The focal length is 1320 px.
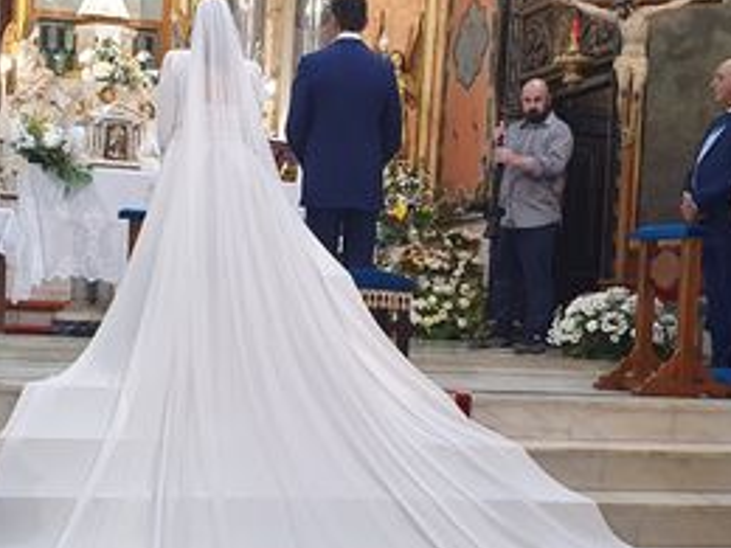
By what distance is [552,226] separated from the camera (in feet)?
29.9

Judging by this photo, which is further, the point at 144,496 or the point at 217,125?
the point at 217,125

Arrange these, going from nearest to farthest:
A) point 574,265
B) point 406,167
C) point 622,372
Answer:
point 622,372, point 574,265, point 406,167

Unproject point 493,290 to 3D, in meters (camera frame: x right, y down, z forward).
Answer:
(0.95, 0.13, 9.91)

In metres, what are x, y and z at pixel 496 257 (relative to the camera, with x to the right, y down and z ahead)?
(0.96, -0.12, 9.86)

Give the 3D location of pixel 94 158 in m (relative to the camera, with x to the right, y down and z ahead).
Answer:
(-2.17, -0.92, 10.44)

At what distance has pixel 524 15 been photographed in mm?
12362

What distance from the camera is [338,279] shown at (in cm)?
484

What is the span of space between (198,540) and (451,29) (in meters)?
10.6

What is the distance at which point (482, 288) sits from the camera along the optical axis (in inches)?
408

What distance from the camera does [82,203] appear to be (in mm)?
8735

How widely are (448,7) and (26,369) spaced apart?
351 inches

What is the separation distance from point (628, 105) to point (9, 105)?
5.87 meters

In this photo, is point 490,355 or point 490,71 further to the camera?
point 490,71

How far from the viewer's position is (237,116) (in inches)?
205

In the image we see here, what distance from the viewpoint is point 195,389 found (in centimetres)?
429

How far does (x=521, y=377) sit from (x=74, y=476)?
3416mm

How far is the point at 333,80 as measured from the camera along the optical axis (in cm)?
692

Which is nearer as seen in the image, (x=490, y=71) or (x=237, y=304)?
(x=237, y=304)

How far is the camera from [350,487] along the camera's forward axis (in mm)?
4207

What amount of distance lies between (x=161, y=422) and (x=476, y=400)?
5.95 ft

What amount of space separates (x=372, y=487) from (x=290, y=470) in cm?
27

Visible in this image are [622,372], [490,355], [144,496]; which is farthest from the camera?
[490,355]
